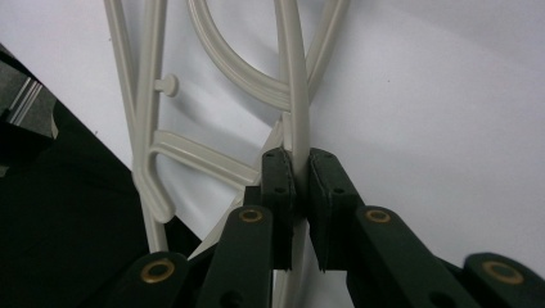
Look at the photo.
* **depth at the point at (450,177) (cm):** 10
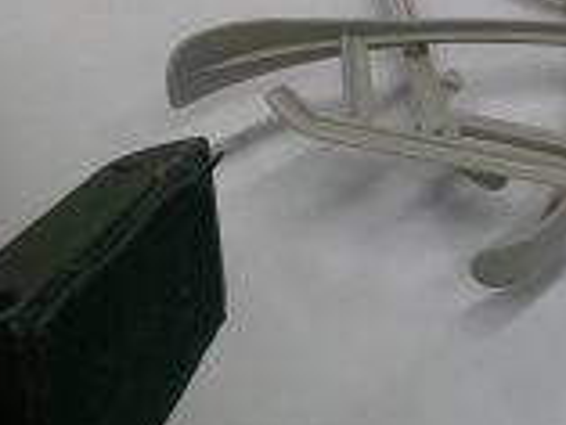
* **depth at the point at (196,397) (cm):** 25
